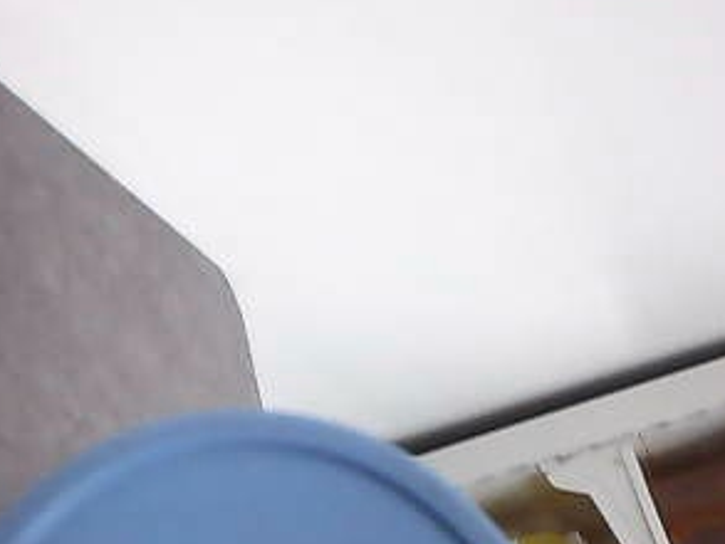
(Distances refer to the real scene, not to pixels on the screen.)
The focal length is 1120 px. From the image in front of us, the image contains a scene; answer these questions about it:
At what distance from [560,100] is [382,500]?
0.90 metres

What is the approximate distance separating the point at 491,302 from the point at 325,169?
39.1cm

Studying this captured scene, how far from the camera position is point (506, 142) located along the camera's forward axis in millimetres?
1010

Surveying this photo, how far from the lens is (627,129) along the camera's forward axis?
1.04 metres

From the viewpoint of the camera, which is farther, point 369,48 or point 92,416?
point 369,48

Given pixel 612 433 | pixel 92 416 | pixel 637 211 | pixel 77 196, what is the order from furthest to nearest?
pixel 612 433 → pixel 637 211 → pixel 77 196 → pixel 92 416

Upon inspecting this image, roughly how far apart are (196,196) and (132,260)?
0.364 feet

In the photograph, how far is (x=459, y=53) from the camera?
88.5 cm

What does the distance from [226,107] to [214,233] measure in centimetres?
18.9

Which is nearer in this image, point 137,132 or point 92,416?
point 92,416

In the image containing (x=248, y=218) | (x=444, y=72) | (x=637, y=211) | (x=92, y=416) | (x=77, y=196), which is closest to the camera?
(x=92, y=416)

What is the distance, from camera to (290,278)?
45.19 inches

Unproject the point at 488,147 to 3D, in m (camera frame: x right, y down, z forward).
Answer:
(0.108, -0.108, 1.013)

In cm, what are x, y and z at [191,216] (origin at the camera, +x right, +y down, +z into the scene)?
(-15.2, -5.0, 100.1)

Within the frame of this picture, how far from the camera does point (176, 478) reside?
95 mm

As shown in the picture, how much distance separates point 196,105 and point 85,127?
0.09 m

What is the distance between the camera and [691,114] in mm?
1041

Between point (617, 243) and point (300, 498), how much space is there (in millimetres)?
1174

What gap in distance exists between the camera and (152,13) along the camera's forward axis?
763mm

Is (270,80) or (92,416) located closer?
(92,416)

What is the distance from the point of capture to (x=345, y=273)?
116.8cm

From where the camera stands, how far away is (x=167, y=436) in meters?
0.10

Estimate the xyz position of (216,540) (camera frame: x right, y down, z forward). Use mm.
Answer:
(-12, 23, 94)
